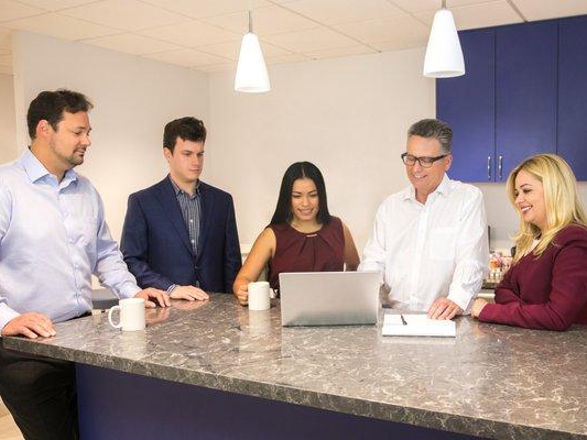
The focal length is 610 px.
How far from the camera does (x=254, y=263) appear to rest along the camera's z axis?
8.64 ft

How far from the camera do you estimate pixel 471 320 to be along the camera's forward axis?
1911 mm

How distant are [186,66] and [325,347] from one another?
3.96m

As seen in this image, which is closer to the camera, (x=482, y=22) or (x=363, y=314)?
(x=363, y=314)

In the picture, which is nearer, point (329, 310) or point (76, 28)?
point (329, 310)

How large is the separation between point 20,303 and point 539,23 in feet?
11.1

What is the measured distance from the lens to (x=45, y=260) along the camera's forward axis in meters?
2.11

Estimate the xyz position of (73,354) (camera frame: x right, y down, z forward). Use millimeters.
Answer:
(-615, 376, 1695)

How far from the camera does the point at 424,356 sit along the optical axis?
1537mm

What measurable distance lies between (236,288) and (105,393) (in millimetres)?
641

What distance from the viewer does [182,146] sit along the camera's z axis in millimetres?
2696

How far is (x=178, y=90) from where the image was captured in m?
5.13

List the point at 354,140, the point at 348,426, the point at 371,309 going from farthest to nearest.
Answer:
1. the point at 354,140
2. the point at 371,309
3. the point at 348,426

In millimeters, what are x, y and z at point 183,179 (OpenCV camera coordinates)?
(-504, -184, 2784)

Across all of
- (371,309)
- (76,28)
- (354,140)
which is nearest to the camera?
(371,309)

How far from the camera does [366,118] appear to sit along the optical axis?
4785 mm

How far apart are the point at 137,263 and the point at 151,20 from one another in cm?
166

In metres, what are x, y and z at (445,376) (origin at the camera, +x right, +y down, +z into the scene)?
(0.34, 0.36, 1.38)

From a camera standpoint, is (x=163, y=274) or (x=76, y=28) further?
(x=76, y=28)

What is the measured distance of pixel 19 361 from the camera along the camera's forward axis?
6.37 feet

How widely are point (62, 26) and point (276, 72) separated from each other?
1.91 m

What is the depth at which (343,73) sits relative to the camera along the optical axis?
4.84 meters

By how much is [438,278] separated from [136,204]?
53.2 inches
